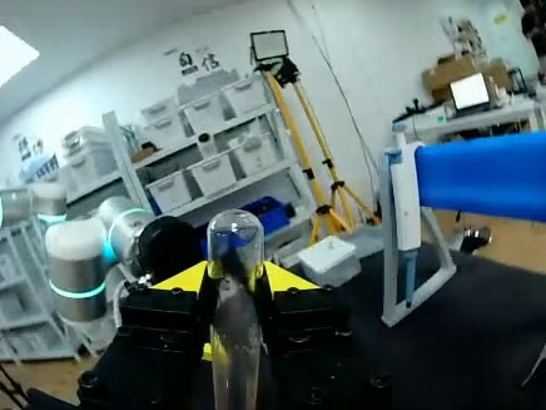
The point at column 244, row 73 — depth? Approximately 2.24 m
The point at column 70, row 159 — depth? Approximately 1.55 m
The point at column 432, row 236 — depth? Approximately 0.38 m
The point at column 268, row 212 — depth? Approximately 1.82 m
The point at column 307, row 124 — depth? Approximately 2.35 m
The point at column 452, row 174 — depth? Approximately 0.22 m
